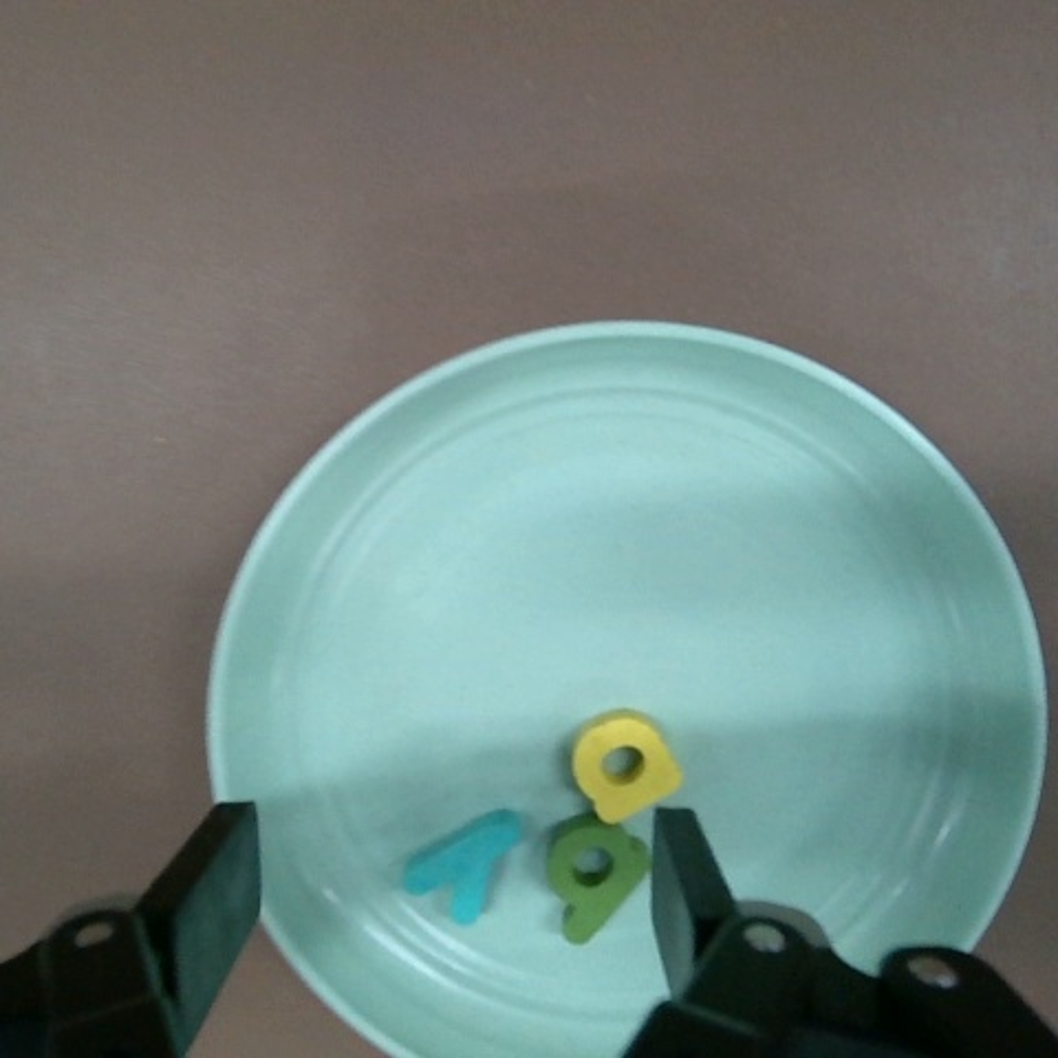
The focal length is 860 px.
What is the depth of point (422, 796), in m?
0.226
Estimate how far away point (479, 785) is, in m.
0.226
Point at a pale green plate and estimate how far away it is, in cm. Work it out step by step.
Pixel: (675, 523)
Opposite edges: (233, 797), (1009, 559)
Size in the image = √((1009 − 233)² + (797 − 559)²) = 812 px
Real size ≈ 19.2 cm
Distance from the camera = focal length × real size ÷ size in the image = 860 × 19.2 ÷ 812 = 20.3 cm
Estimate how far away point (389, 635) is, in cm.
21.9
